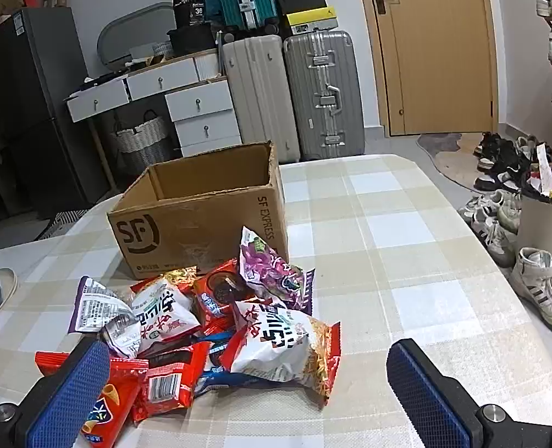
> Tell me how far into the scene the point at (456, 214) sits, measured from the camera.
That's 46.3 centimetres.
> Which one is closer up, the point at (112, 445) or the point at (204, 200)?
the point at (112, 445)
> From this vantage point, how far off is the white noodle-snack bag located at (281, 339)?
24.0 centimetres, roughly.
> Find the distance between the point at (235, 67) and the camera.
Roughly 171.1 centimetres.
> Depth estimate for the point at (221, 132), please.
192.8 centimetres from the camera.
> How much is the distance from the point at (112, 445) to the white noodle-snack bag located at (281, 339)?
approx 17.6 centimetres
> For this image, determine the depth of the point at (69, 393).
Roughly 7.1 centimetres from the viewpoint.
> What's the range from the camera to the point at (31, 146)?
195.0 centimetres from the camera.
